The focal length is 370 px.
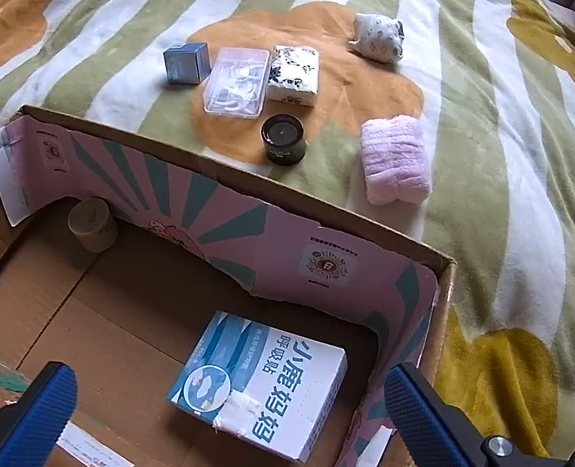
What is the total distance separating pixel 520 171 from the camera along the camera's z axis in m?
0.286

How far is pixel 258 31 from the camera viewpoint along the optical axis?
1.187 ft

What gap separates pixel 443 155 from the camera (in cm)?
29.0

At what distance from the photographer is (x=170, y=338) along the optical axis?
216mm

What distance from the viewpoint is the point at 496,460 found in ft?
0.206

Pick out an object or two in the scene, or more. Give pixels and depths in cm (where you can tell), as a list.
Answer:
- black round jar (283, 140): 27.1 cm
- small grey-blue cube (187, 63): 29.0 cm
- pink folded cloth (396, 160)
- open cardboard box (132, 327)
- small tan round jar (91, 226): 21.9 cm
- blue-and-white carton (261, 384)

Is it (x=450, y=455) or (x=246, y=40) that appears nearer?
(x=450, y=455)

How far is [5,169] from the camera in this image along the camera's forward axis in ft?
0.654

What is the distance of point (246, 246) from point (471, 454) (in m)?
0.162

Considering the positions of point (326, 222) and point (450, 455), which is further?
point (326, 222)

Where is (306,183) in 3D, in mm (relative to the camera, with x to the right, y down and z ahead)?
(15, -38, 277)

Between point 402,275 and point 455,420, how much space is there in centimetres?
10.8

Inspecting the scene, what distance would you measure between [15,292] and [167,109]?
0.193 meters

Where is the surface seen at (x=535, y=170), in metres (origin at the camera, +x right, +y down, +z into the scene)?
(0.241, -0.064, 0.291)

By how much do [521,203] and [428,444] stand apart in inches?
9.80

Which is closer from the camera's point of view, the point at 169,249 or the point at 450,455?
the point at 450,455

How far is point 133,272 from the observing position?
232mm

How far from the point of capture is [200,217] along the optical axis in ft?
0.675
